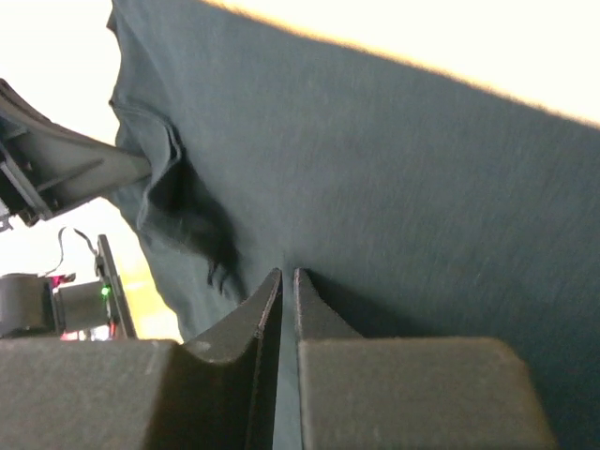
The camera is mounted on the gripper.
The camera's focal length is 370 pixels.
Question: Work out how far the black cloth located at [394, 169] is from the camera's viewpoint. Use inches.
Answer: 4.2

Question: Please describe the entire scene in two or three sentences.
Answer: A large piece of dark fabric stretches diagonally across most of the view, with a fold near its left side. Two dark gripper fingers are visible along the bottom edge, and another dark mechanical gripper meets the fabric at the left. The background is mostly white, and some dark equipment with a small green light appears at the lower left.

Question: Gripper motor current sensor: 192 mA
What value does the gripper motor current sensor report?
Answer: The gripper motor current sensor reports 192 mA.

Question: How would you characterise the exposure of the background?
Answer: Very bright and overexposed.

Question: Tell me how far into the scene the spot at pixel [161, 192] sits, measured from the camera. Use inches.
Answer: 7.7

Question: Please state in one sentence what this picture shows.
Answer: The picture shows a close view of a dark cloth, with gripper fingers at the bottom edge and another dark mechanical gripper touching the fabric at the left.

